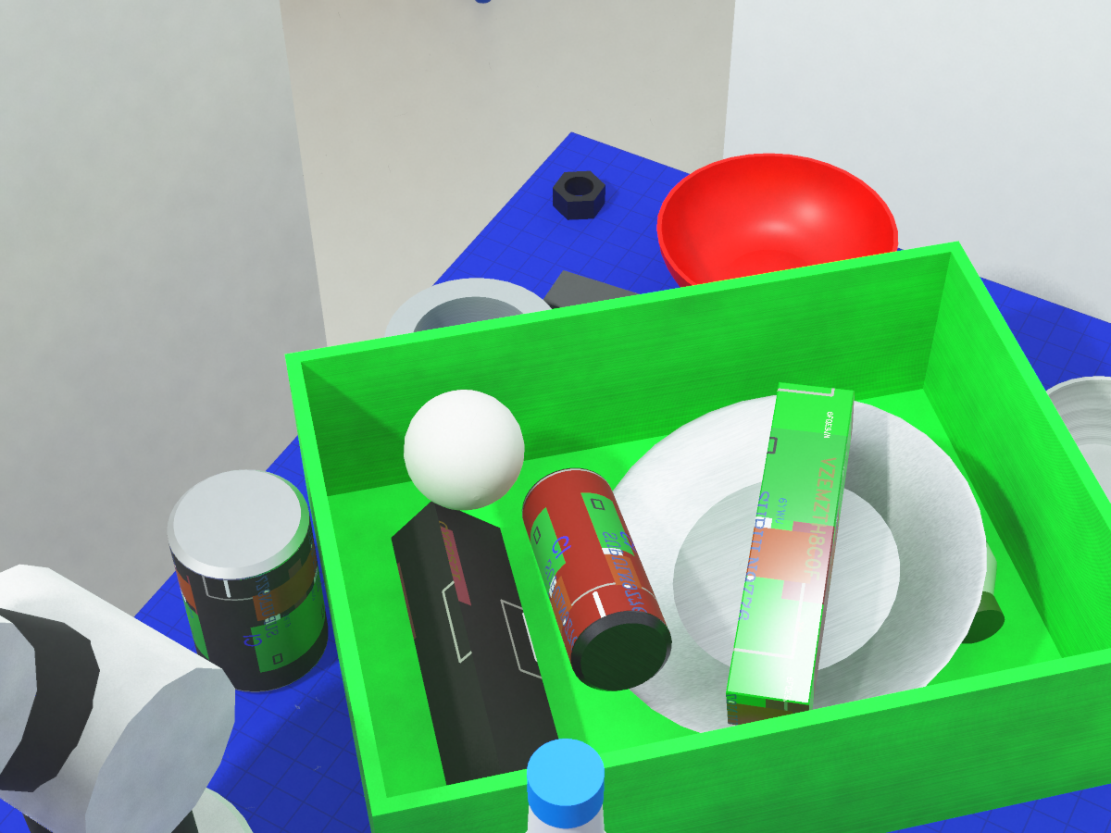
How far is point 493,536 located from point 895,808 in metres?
0.269

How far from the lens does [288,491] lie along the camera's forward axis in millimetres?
961

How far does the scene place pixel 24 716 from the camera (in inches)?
25.97

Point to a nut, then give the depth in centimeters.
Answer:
[575,188], 128.5 centimeters

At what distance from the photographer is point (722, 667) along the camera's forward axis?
3.254ft

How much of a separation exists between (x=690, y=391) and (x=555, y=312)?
115 millimetres

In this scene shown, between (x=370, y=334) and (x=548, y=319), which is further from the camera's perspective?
(x=370, y=334)

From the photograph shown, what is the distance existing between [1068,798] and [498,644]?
0.311 m

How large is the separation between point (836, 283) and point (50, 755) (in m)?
0.548

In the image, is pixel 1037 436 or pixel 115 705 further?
pixel 1037 436

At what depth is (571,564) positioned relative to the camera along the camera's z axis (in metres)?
0.952

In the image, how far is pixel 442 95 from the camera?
2.773m

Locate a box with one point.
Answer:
[471,644]

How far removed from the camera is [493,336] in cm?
103.2

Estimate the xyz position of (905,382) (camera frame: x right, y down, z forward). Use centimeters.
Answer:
(22.1, -2.1, 114.7)

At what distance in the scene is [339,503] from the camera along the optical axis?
1094 millimetres

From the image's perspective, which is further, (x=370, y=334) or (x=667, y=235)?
(x=370, y=334)

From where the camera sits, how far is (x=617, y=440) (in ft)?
3.683

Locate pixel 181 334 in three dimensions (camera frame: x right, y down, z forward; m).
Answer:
(-0.304, -0.067, 1.479)
